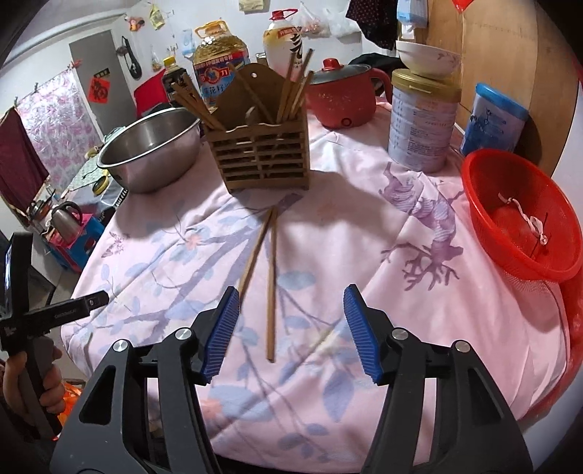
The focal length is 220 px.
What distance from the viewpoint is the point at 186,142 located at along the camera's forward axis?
1.261 feet

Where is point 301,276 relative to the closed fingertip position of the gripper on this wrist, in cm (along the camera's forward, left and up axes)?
(13.1, -1.0, -1.4)

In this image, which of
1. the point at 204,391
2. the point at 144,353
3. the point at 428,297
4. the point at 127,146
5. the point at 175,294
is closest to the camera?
the point at 144,353

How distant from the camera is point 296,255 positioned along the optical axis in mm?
279

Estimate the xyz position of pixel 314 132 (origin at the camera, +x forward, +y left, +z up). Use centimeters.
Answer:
(48.3, -5.2, 23.5)

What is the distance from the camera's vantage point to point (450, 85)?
0.761ft

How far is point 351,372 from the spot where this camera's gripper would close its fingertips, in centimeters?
12.5

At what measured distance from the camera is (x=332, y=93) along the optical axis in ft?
1.29

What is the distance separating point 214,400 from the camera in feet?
0.55

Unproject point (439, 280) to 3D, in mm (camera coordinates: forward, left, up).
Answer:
(223, -177, -56)

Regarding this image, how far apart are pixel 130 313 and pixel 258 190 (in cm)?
28.1

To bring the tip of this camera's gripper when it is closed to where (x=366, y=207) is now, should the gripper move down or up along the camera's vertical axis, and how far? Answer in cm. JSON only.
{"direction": "up", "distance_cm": 7.4}

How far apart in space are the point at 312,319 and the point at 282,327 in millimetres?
32

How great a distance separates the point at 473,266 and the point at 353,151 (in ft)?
1.00

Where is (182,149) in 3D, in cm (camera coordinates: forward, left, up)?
(38.5, 21.8, 16.7)

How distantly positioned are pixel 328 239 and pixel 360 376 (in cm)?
17.3

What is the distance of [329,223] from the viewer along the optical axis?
30.6 cm

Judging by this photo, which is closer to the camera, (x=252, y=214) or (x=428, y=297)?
(x=428, y=297)

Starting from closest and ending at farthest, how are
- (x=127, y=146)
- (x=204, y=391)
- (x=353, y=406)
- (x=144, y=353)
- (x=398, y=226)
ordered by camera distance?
(x=144, y=353) < (x=353, y=406) < (x=204, y=391) < (x=398, y=226) < (x=127, y=146)

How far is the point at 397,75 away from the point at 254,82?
23.2 cm

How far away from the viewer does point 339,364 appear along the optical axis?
0.19 metres

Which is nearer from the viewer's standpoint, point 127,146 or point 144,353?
point 144,353

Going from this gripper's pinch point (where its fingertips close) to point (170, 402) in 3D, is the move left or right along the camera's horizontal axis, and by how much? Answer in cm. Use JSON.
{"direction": "left", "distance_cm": 3.6}

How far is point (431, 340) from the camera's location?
0.605ft

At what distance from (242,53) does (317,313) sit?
26.00 inches

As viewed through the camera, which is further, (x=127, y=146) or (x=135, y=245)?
(x=127, y=146)

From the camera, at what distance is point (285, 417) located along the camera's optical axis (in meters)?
0.15
